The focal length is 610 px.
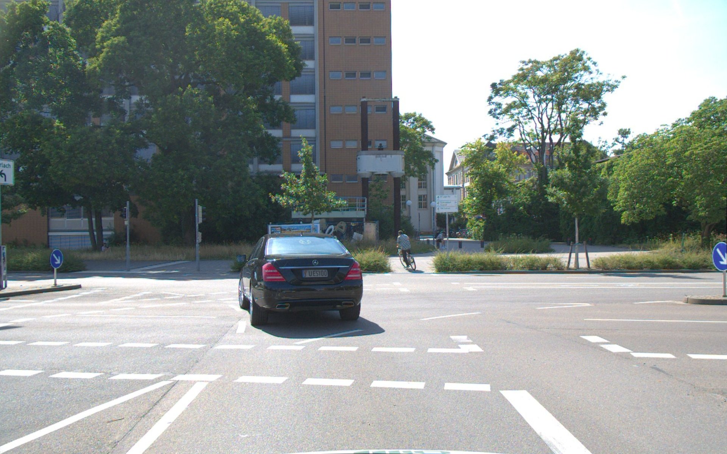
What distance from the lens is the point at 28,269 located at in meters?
32.9

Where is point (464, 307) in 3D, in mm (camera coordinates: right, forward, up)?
(1939, 12539, -1646)

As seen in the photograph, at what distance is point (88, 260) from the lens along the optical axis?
39.9 m

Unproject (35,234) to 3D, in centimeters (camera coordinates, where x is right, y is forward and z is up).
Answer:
(-2931, 5371, -92)

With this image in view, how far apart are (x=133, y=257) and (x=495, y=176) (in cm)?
3794

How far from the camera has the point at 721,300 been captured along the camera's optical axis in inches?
503

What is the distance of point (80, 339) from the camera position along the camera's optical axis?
9.29 metres

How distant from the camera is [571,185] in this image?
26.4 m

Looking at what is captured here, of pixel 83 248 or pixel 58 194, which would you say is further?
pixel 83 248

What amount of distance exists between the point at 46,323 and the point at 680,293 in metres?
14.6

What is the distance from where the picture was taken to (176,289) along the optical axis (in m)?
19.3

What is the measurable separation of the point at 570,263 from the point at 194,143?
2548 centimetres

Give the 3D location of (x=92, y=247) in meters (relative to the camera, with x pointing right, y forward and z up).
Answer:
(-19.87, 43.89, -1.68)

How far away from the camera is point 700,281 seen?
1971cm

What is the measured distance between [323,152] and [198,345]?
59.3m

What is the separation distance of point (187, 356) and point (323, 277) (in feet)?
8.12

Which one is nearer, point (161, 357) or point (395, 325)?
point (161, 357)

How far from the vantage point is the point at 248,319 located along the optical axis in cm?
1130

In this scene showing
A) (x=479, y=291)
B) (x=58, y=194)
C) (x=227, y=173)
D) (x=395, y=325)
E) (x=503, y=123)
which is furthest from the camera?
(x=503, y=123)

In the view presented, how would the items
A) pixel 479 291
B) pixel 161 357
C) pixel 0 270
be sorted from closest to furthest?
pixel 161 357, pixel 479 291, pixel 0 270

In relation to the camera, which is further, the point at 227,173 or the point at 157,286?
the point at 227,173

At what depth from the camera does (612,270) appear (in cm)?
2606

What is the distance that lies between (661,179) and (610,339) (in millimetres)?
27184
